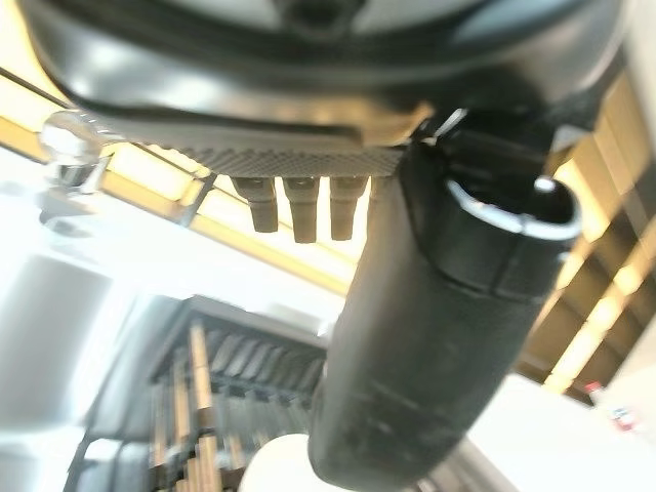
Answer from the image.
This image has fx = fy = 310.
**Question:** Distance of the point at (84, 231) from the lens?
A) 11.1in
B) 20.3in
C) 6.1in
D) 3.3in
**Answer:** A

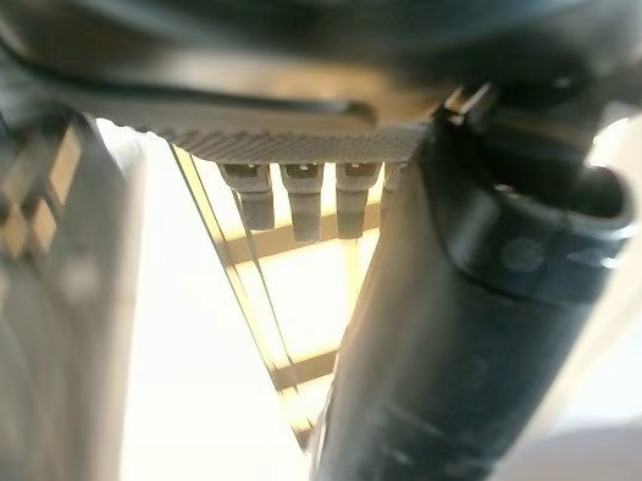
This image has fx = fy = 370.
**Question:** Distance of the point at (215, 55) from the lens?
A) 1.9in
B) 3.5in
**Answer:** A

